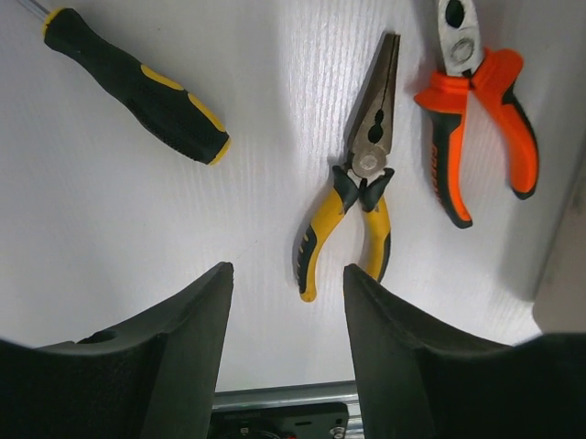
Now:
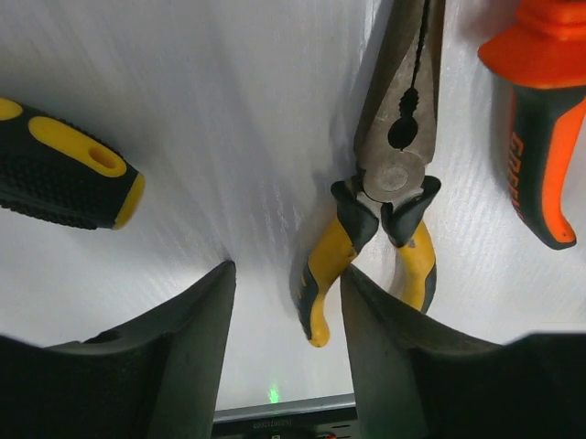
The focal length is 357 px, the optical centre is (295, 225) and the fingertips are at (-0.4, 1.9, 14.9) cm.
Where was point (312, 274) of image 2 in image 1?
[313, 229]
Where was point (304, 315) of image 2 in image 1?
[302, 267]
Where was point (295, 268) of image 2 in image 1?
[298, 227]
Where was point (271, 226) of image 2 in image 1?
[289, 190]
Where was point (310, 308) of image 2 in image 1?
[308, 260]
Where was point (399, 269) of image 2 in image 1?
[367, 232]
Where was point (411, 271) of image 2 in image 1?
[375, 233]
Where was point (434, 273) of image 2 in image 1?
[389, 239]
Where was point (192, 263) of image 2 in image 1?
[229, 209]
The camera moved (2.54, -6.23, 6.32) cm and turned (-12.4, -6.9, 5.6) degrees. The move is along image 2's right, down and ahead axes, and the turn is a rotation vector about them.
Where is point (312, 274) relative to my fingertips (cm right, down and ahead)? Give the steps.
Match in image 1: (313, 229)
Lens distortion: small
With the camera's turn undone = (313, 229) rotated by (12.4, 6.9, -5.6) degrees = (354, 146)
Parallax in y = 146 − 274 = -128 px
Pixels from centre = 146 − 225 = -79 px
Depth = (focal length × move down − pixels from centre × move ahead) / parallax = (357 × (-6.23) − (-79) × 6.32) / (-128) = (-2224.11 − (-499.28)) / (-128) = -1724.83 / (-128) = 13.5 cm
Right of the camera = (x − centre x) × depth / focal length = (312 − 295) × 13.5 / 357 = 0.6 cm
Down from the camera = (y − centre y) × depth / focal length = (274 − 225) × 13.5 / 357 = 1.9 cm
From the fingertips = (right, down, depth) − fingertips = (0.6, 1.9, 13.5) − (-0.4, 1.9, 14.9) = (1.0, 0.0, -1.4) cm
Between the fingers? maybe
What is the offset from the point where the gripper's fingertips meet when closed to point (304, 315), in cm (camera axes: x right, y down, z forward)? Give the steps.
Match in image 1: (302, 267)
Lens distortion: small
With the camera's turn undone = (302, 267) rotated by (12.4, 6.9, -5.6) degrees = (346, 186)
Parallax in y = 186 − 315 = -129 px
Pixels from centre = 186 − 225 = -39 px
Depth = (focal length × move down − pixels from centre × move ahead) / parallax = (357 × (-6.23) − (-39) × 6.32) / (-129) = (-2224.11 − (-246.48)) / (-129) = -1977.63 / (-129) = 15.3 cm
Right of the camera = (x − centre x) × depth / focal length = (304 − 295) × 15.3 / 357 = 0.4 cm
Down from the camera = (y − centre y) × depth / focal length = (315 − 225) × 15.3 / 357 = 3.9 cm
From the fingertips = (right, down, depth) − fingertips = (0.4, 3.9, 15.3) − (-0.4, 1.9, 14.9) = (0.8, 2.0, 0.4) cm
Between the fingers? maybe
